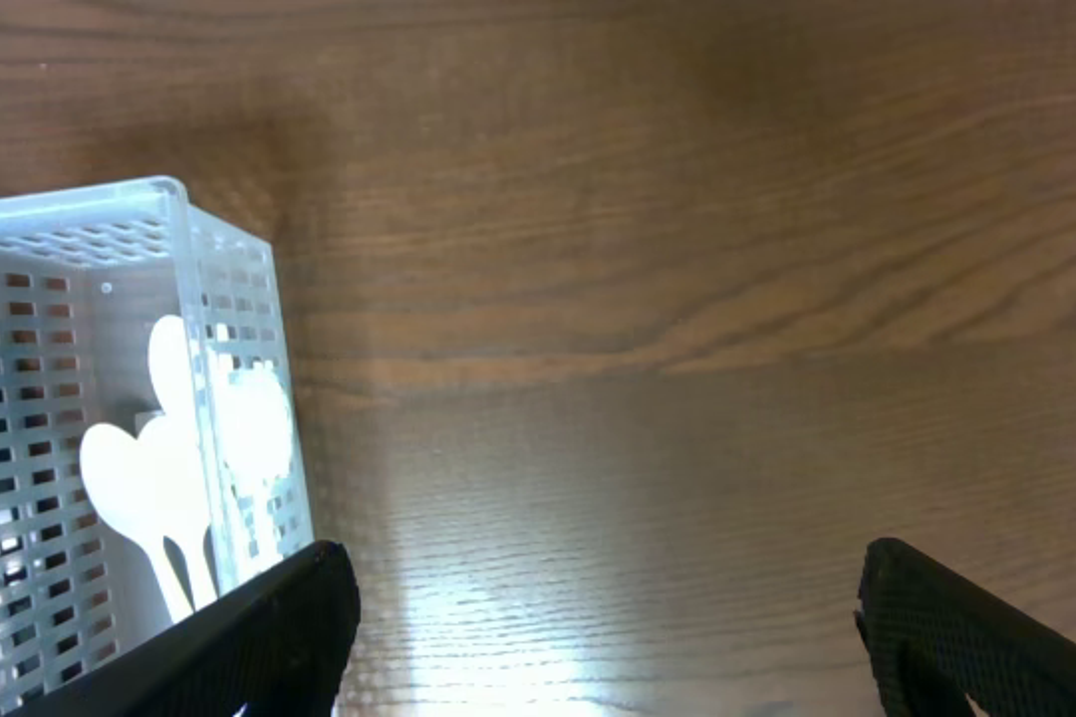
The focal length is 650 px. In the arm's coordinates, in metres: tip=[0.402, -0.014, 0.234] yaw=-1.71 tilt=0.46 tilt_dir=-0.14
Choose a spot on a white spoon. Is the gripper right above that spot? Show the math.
White spoon: pixel (116, 480)
Going straight down, the gripper lands at: (596, 435)
Offset right in the image: about -0.241 m
Offset up in the image: about -0.023 m
Image right, in the arm's axes = (cos(yaw), sin(yaw)) = (cos(-1.71), sin(-1.71)) = (-0.139, -0.990)
Image up, in the arm's axes = (-sin(yaw), cos(yaw)) = (0.990, -0.139)
Move = offset right * image right + offset up * image up = -0.241 * (-0.139, -0.990) + (-0.023) * (0.990, -0.139) = (0.011, 0.242) m
Goal = tip + move = (0.402, -0.014) + (0.011, 0.242) = (0.413, 0.228) m
Distance to move = sqrt(0.011^2 + 0.242^2) = 0.242 m
Lined up (within 0.02 m)? 0.242 >= 0.02, so no
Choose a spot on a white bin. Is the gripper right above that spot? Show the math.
White bin: pixel (104, 257)
Going straight down, the gripper lands at: (596, 435)
Offset right in the image: about -0.248 m
Offset up in the image: about 0.089 m
Image right, in the arm's axes = (cos(yaw), sin(yaw)) = (cos(-1.71), sin(-1.71)) = (-0.139, -0.990)
Image up, in the arm's axes = (-sin(yaw), cos(yaw)) = (0.990, -0.139)
Move = offset right * image right + offset up * image up = -0.248 * (-0.139, -0.990) + 0.089 * (0.990, -0.139) = (0.123, 0.233) m
Goal = tip + move = (0.402, -0.014) + (0.123, 0.233) = (0.525, 0.219) m
Distance to move = sqrt(0.123^2 + 0.233^2) = 0.263 m
Lined up (within 0.02 m)? 0.263 >= 0.02, so no
